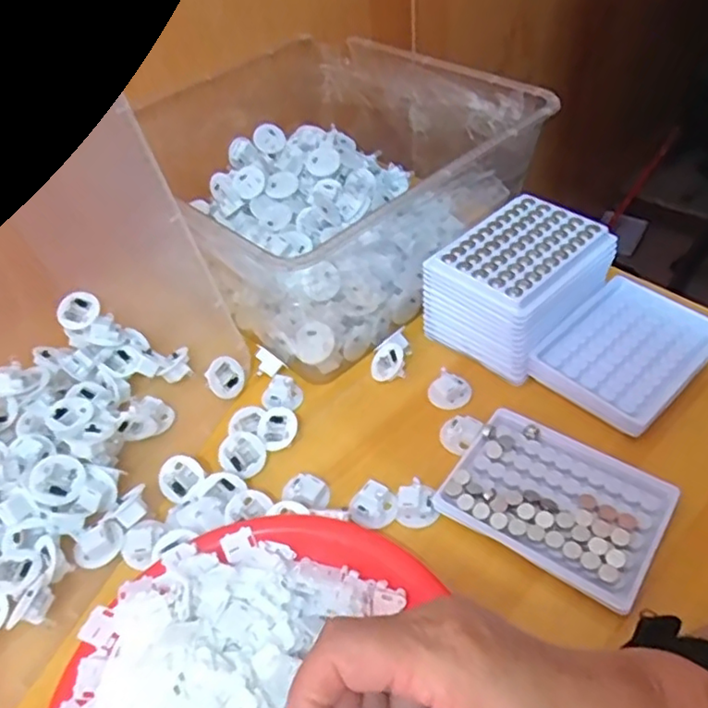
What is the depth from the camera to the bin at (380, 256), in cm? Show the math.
Edge pixels: (209, 270), (557, 96)
Physical span parallel to the image plane ≈ 35.5 cm
Apparent span = sqrt((557 - 209)^2 + (270 - 96)^2) = 389 px
Focal length ≈ 630 px
Distance = focal length * physical span / apparent span = 630 * 35.5 / 389 = 57.5 cm
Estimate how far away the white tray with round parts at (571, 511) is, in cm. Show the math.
Edge pixels: (459, 459), (654, 558)
Physical span parallel to the image plane ≈ 14.2 cm
Apparent span = sqrt((654 - 459)^2 + (558 - 459)^2) = 219 px
Distance = focal length * physical span / apparent span = 630 * 14.2 / 219 = 40.8 cm
